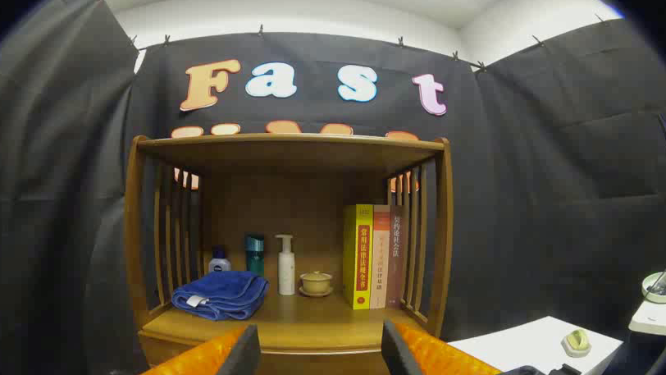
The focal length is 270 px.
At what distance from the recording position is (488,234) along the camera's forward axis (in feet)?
3.857

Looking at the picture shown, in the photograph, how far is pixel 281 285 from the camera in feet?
2.368

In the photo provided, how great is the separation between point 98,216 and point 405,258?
1.239 meters

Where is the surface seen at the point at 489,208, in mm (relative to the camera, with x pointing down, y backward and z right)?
(94, -1212, 800)

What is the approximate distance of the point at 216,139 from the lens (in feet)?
1.507

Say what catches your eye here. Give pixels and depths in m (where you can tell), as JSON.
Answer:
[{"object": "small lidded cup", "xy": [317, 282], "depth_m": 0.696}, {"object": "white table", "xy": [530, 348]}, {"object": "folded blue towel", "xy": [222, 294]}, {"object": "wooden cabinet", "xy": [292, 344], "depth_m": 0.410}, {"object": "white pump bottle", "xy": [285, 265], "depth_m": 0.726}]

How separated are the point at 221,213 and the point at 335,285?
1.454 ft

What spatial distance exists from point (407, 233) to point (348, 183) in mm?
294

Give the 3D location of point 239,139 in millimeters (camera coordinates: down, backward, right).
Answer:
(-105, -462, -168)

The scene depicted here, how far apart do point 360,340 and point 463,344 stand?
0.344 m

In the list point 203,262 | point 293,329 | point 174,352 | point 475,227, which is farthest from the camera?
point 475,227

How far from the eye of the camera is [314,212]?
82.5 cm

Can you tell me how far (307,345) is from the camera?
1.337ft

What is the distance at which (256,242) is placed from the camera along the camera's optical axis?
744 millimetres

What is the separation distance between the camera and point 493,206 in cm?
121.7

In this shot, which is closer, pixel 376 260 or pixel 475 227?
pixel 376 260

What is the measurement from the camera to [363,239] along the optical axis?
623 millimetres

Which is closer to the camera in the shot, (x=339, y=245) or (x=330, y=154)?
(x=330, y=154)
